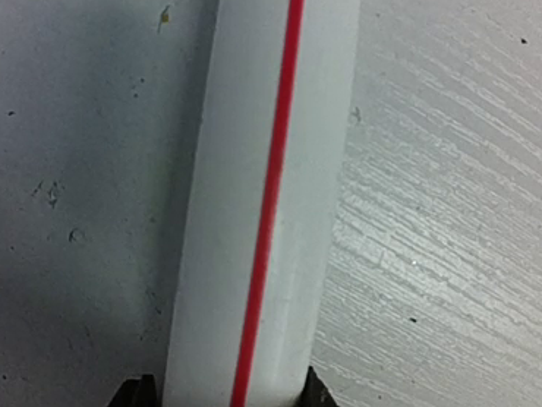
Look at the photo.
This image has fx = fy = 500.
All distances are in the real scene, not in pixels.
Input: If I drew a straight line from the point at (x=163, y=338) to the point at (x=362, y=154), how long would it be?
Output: 5.4 cm.
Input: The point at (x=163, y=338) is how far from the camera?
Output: 9.8 cm.
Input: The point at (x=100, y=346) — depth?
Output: 9.7 cm.
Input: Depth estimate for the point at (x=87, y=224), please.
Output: 9.5 cm.
